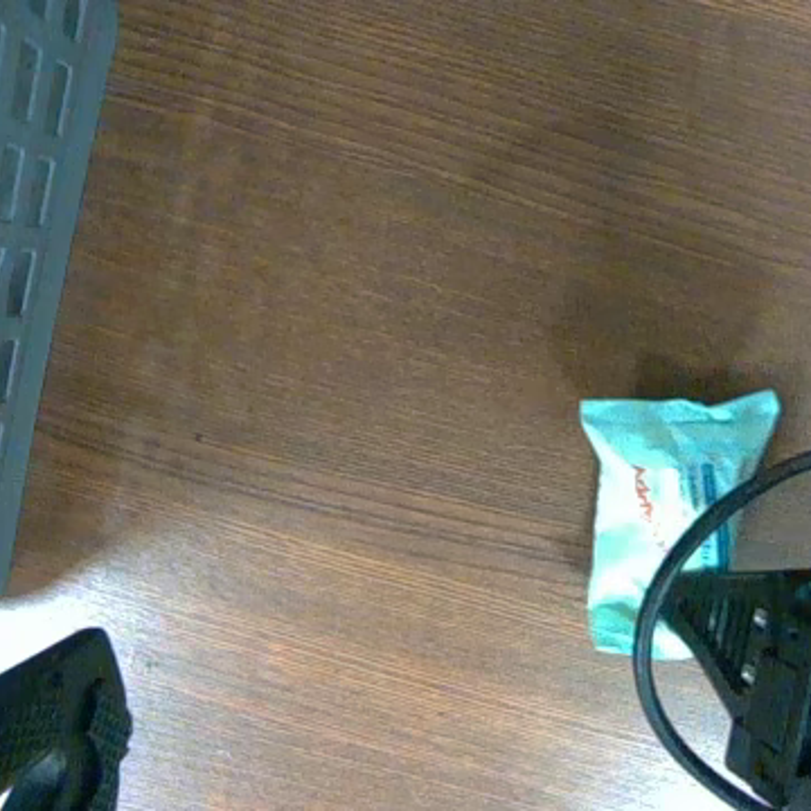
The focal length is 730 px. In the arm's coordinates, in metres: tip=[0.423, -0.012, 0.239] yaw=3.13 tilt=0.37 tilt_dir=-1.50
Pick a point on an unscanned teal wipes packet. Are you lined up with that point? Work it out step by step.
Unscanned teal wipes packet: pixel (676, 447)
Spot straight below the gripper: (503, 433)
Offset right in the image ~ 0.074 m
Offset up in the image ~ 0.000 m
Image right, in the arm's axes = (cos(yaw), sin(yaw)) = (cos(3.13), sin(3.13)) = (-1.000, 0.012)
Image up, in the arm's axes = (-sin(yaw), cos(yaw)) = (-0.012, -1.000)
Move = offset right * image right + offset up * image up = 0.074 * (-1.000, 0.012) + 0.000 * (-0.012, -1.000) = (-0.074, 0.001) m
Goal = tip + move = (0.423, -0.012) + (-0.074, 0.001) = (0.349, -0.011) m
Distance to move = sqrt((-0.074)**2 + 0.001**2) = 0.074 m
Lined up (within 0.02 m)? 0.074 >= 0.02, so no
